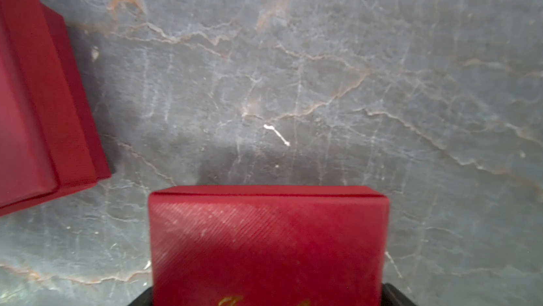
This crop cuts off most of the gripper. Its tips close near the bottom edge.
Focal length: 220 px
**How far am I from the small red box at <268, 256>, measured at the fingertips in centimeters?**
3.1 centimeters

